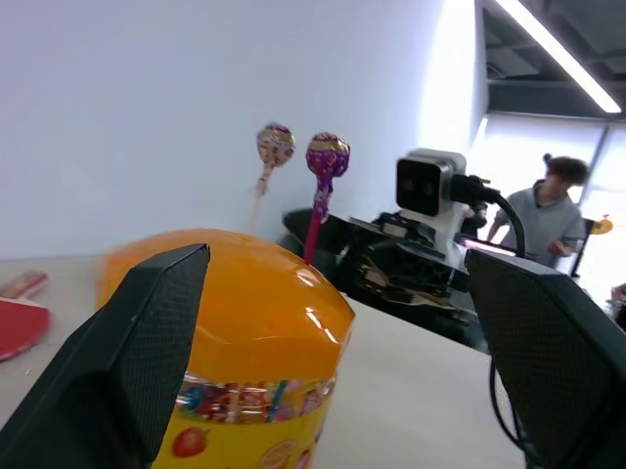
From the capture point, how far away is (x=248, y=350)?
0.159 metres

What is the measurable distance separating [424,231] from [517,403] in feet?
0.713

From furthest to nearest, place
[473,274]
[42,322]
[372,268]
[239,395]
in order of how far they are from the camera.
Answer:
[42,322]
[372,268]
[239,395]
[473,274]

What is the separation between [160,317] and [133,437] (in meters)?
0.020

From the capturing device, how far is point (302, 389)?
0.571 feet

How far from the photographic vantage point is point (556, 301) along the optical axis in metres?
0.068

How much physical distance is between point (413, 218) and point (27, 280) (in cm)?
52.0

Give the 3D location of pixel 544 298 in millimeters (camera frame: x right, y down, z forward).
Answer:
(43, 12, 70)

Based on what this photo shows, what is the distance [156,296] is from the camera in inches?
2.75

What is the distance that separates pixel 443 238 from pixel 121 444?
0.826 feet

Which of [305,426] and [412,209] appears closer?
[305,426]

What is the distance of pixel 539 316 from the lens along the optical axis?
0.071 metres

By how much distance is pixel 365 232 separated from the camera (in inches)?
10.83

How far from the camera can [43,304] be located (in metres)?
0.492

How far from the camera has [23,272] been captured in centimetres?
55.2

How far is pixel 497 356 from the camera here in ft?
0.278

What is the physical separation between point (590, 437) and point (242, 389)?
130 mm

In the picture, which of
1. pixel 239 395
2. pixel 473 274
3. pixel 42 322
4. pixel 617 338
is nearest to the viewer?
pixel 617 338

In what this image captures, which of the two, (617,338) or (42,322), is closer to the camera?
(617,338)

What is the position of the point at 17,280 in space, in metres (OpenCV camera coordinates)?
(-0.398, 0.061, 0.516)

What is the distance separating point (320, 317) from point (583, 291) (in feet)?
0.401

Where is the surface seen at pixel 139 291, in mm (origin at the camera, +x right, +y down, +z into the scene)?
(-31, 10, 69)

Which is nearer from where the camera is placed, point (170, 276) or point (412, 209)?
point (170, 276)
